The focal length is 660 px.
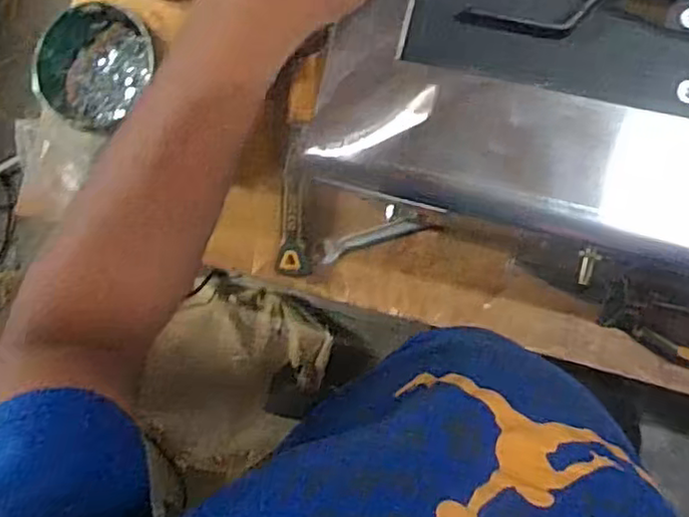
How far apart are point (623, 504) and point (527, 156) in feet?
0.58

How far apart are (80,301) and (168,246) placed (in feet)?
0.18

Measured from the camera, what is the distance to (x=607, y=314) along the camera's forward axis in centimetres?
59.7

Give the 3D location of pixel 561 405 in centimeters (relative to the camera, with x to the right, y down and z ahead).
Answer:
(15.7, 10.6, 47.4)

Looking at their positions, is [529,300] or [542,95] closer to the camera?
[542,95]

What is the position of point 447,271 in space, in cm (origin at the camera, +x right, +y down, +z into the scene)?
(10.2, 1.3, 64.4)

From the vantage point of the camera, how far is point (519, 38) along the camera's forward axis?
344mm

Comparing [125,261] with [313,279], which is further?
[313,279]

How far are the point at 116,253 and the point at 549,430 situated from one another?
0.26m

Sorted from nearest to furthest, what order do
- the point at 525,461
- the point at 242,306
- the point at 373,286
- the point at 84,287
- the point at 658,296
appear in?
the point at 525,461 → the point at 84,287 → the point at 658,296 → the point at 373,286 → the point at 242,306

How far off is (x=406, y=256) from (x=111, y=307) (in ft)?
1.08

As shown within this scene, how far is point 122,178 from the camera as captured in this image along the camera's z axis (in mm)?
344

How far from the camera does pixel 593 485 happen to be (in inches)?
12.68

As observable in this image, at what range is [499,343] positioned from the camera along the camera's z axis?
1.686 ft

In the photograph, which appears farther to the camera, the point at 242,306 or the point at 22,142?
the point at 242,306

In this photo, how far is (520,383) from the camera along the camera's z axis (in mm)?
482

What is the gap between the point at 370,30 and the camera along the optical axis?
354 millimetres

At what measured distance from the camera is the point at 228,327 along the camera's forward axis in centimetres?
125.2

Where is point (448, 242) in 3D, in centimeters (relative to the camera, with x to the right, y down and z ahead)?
(10.3, -1.6, 64.4)

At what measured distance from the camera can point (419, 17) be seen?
13.91 inches

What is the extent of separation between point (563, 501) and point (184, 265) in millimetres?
249

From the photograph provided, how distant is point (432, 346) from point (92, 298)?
0.25 meters

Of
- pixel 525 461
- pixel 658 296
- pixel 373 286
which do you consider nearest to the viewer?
pixel 525 461
